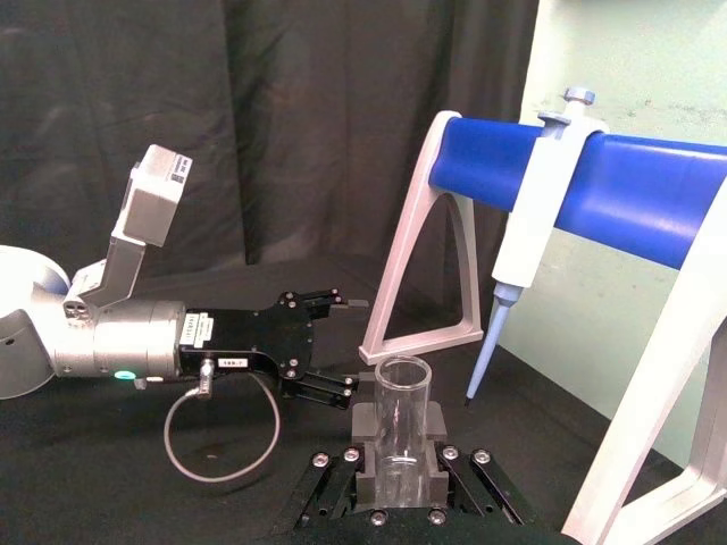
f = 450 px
### Which is closest to the camera between the point at 439,291 and the tube at 403,436?
The tube at 403,436.

### How far is the tube at 403,436 located from the point at 439,291?
802 millimeters.

### Looking at this photo, is the point at 115,24 or the point at 124,368 farther from where the picture was taken?
The point at 115,24.

### Distance, the point at 587,510 to the point at 100,371?
333 millimeters.

### Range to the point at 587,510?
276 millimeters.

### which one is more distant the point at 306,343 or the point at 315,340
The point at 315,340.

### What's the camera's distance to the point at 100,371?
307 millimeters.

